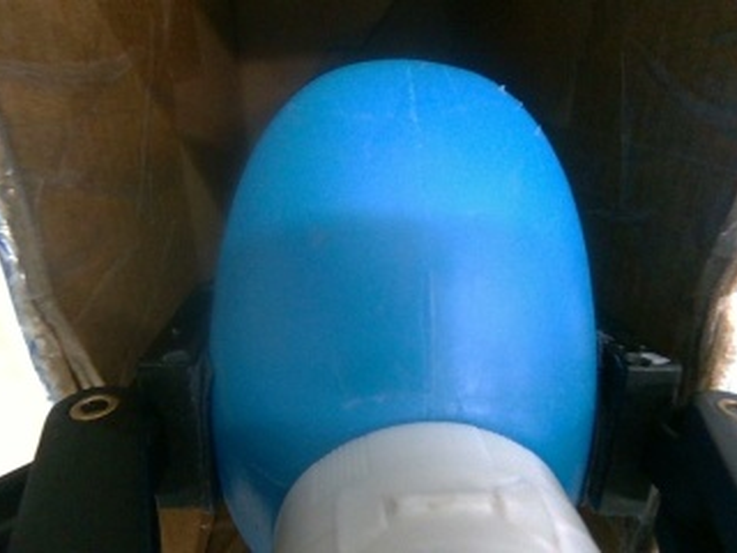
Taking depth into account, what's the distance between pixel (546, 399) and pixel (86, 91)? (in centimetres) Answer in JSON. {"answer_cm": 8.6}
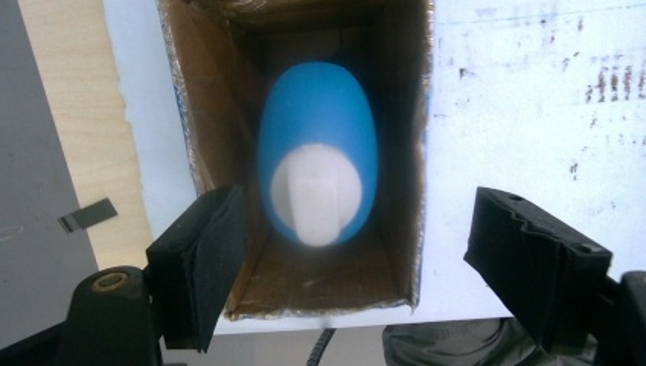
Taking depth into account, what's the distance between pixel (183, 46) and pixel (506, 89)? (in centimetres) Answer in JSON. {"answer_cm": 27.3}
